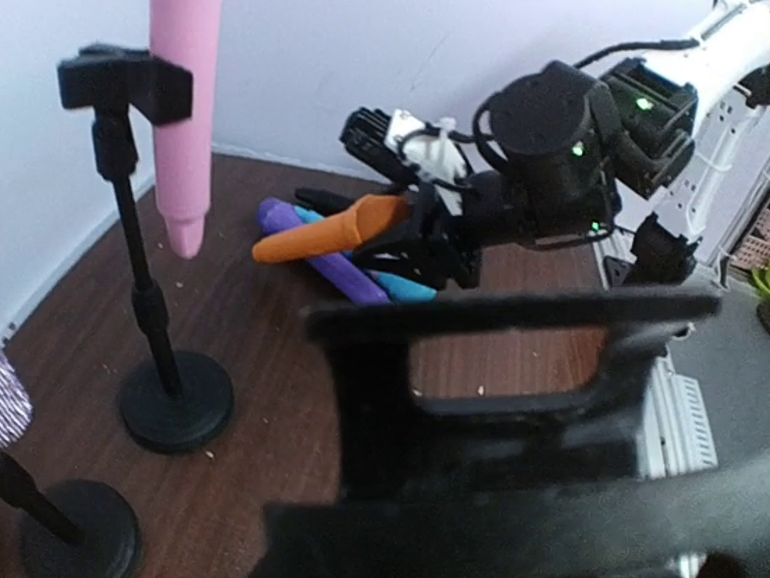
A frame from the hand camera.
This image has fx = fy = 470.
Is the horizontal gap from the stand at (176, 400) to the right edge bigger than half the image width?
yes
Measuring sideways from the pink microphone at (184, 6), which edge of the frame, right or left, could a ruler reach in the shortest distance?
left
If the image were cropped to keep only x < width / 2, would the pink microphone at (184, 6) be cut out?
no
